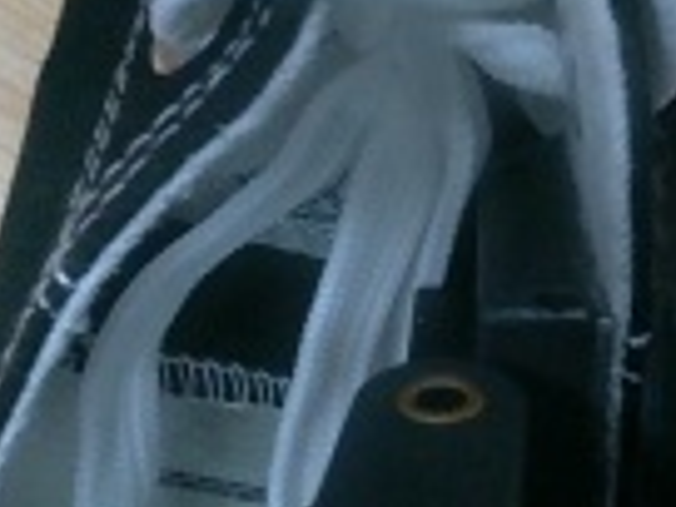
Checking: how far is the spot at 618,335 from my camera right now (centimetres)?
~8.2 centimetres
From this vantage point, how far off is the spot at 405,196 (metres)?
~0.111 metres
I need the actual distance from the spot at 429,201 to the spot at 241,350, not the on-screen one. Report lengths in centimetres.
~2.7 centimetres
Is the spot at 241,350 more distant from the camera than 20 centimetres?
no
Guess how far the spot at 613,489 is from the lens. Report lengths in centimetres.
~8.4 centimetres
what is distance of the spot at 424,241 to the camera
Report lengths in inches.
~4.4 inches
